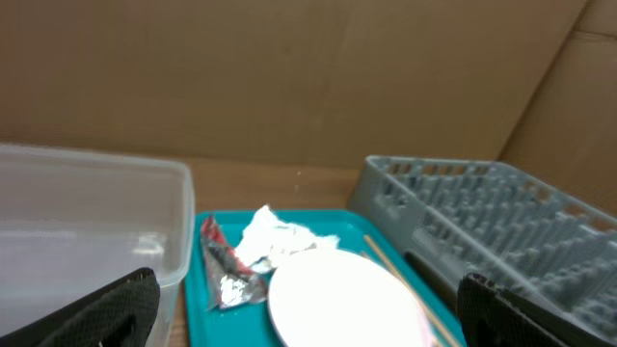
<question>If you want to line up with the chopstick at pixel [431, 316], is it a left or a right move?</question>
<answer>right</answer>
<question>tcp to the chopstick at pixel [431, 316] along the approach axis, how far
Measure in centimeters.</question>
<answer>20.4</answer>
